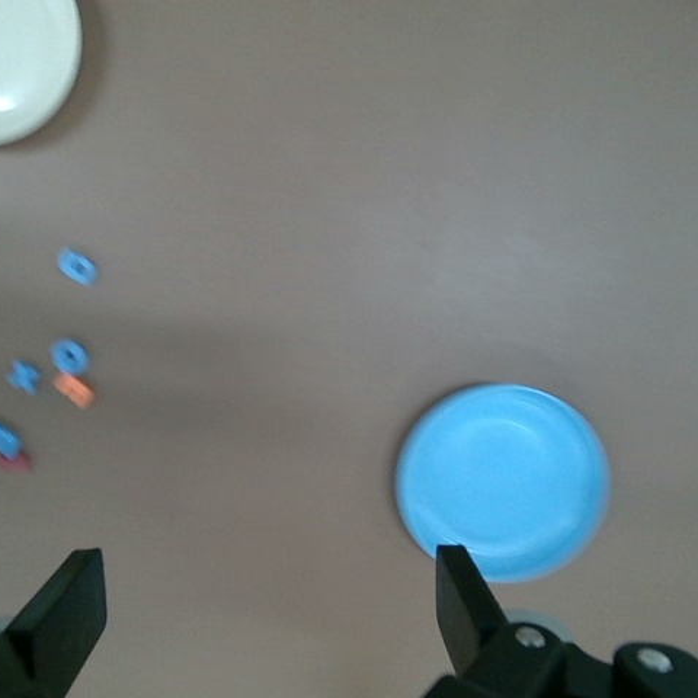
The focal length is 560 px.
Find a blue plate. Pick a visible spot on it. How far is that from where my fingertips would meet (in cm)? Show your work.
Where the fingertips would meet: at (270, 556), depth ≈ 16.4 cm
Blue plate: at (502, 468), depth ≈ 56.1 cm
Forward = object depth - fingertip depth = 56.1 - 16.4 = 39.7 cm
Right of the fingertips ≈ 20.6 cm
Down from the fingertips ≈ 5.8 cm
Total distance = √(forward² + right² + down²) = √(39.7² + 20.6² + 5.8²) = 45.1 cm
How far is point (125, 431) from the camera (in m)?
0.576
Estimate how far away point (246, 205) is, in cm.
54.8
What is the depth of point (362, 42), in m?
0.528
